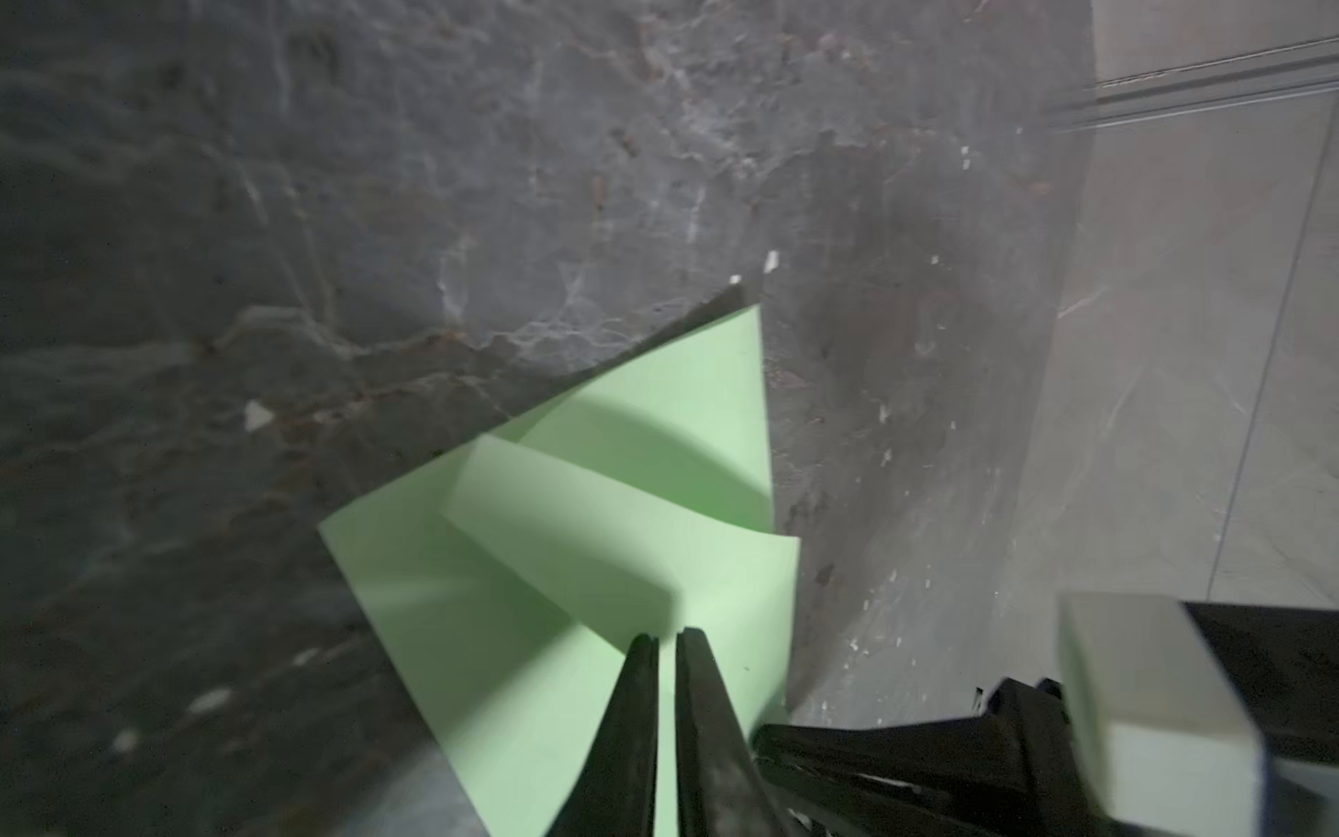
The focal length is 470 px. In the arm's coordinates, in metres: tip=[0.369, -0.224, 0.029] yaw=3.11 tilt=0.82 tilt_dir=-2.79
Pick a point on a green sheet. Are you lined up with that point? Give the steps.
Green sheet: pixel (579, 533)
Where the gripper would land if lowered vertically: (616, 629)
Error right in the image ≈ -0.008 m
Error up in the image ≈ 0.025 m
Image right, in the arm's axes = (cos(yaw), sin(yaw)) = (cos(3.11), sin(3.11)) = (-1.000, 0.032)
Image up, in the arm's axes = (-sin(yaw), cos(yaw)) = (-0.032, -1.000)
Move = error right * image right + error up * image up = -0.008 * (-1.000, 0.032) + 0.025 * (-0.032, -1.000) = (0.007, -0.025) m
Goal = tip + move = (0.369, -0.224) + (0.007, -0.025) = (0.376, -0.249) m
Length of the move = sqrt(0.007^2 + (-0.025)^2) = 0.026 m
Lined up (within 0.02 m)? 0.026 >= 0.02, so no
